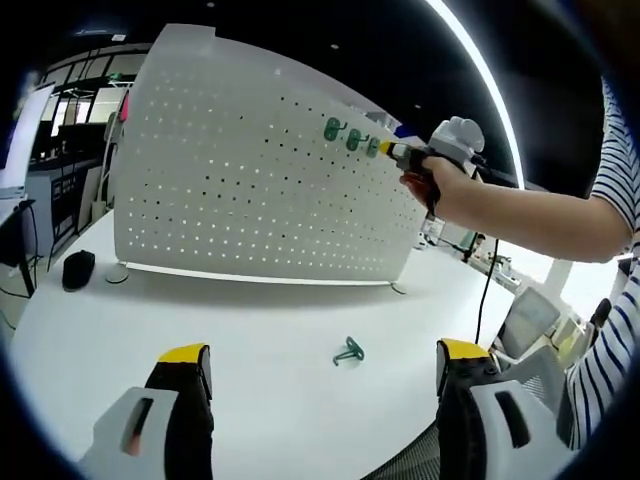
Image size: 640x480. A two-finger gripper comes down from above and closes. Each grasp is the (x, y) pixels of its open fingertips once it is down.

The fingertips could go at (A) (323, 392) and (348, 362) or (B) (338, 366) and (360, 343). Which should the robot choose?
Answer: B

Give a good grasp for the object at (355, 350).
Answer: [[330, 349], [370, 356]]

